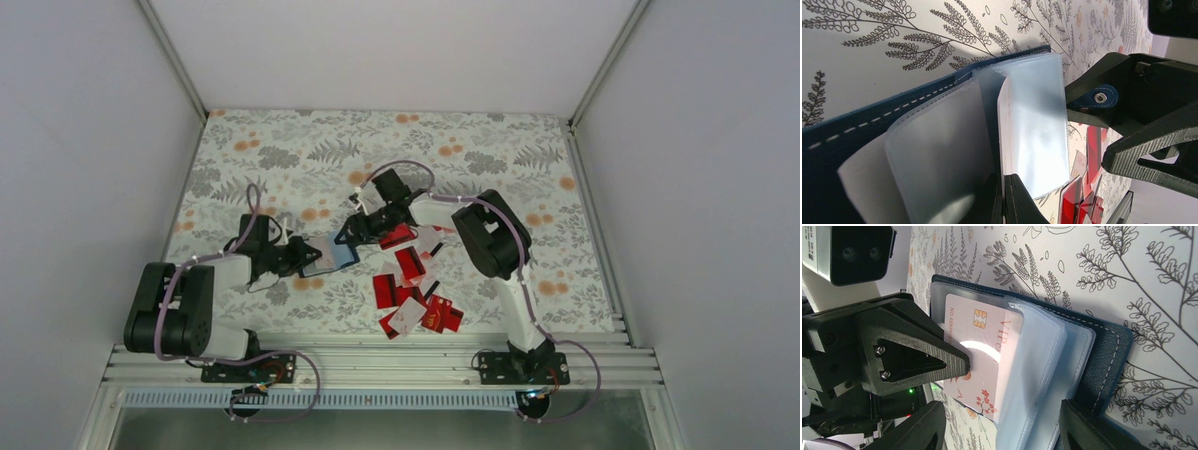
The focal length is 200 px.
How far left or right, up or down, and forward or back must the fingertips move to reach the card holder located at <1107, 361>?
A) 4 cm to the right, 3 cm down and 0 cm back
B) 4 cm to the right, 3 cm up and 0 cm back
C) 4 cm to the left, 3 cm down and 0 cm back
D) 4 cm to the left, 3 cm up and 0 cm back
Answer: B
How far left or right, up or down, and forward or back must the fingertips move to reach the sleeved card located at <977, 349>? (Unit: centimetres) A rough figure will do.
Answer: 2 cm to the left, 1 cm up and 5 cm forward
